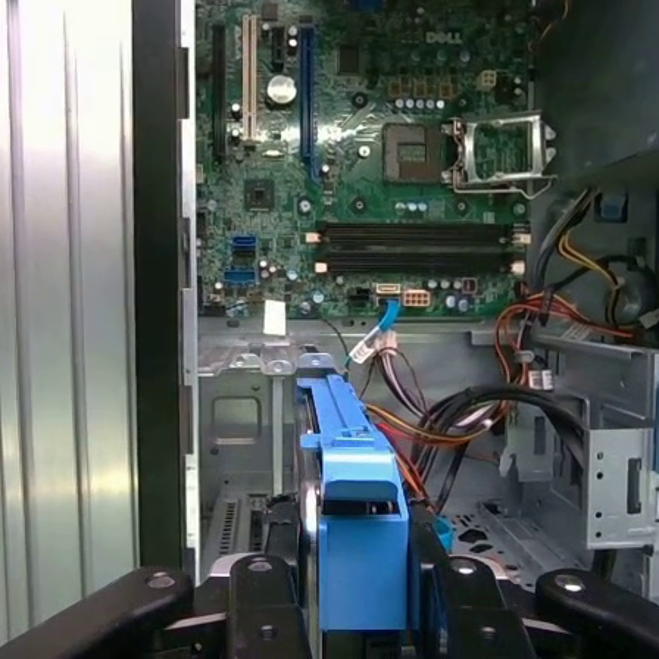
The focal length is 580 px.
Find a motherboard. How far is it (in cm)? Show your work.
Position in the image: (342, 103)
Edge pixels: (362, 315), (364, 3)
Apparent span = sqrt((364 - 362)^2 + (315 - 3)^2) = 312 px
True span: about 22.2 cm
Depth = focal length * true span / apparent span = 580 * 22.2 / 312 = 41.3 cm
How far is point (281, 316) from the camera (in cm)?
36.6
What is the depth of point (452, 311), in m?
0.426
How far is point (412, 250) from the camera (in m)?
0.418
